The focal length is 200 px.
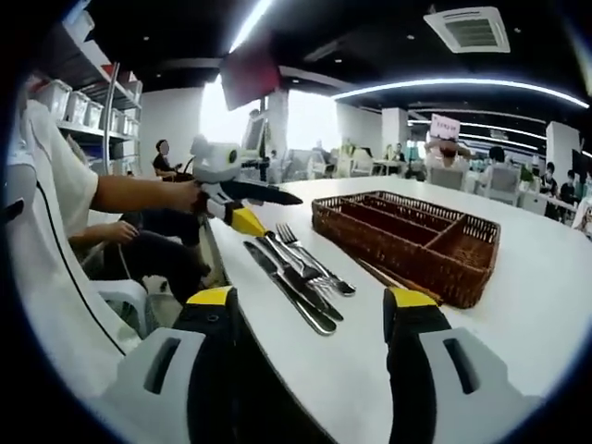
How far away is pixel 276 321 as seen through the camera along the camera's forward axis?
164mm

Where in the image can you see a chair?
(120, 297)

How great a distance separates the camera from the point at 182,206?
271 millimetres

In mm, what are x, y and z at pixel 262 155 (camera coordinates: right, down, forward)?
(-244, -272, 1033)

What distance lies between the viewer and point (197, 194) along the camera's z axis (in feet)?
0.91

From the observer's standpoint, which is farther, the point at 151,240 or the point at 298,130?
the point at 298,130

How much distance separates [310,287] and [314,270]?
3.5 cm

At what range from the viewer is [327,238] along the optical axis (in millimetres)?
353

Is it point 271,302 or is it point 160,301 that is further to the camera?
point 160,301

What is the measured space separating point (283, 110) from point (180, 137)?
255.2 cm

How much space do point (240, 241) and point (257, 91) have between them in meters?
0.78

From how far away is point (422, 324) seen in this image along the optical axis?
0.06 m

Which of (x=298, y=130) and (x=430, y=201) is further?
(x=298, y=130)

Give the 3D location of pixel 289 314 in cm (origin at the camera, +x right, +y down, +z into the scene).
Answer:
(-1.8, 11.0, 17.5)

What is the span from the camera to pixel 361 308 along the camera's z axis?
181 mm

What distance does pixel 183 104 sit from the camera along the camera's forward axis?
3.38 meters

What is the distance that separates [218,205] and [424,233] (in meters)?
0.31

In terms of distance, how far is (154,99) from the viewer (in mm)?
2985
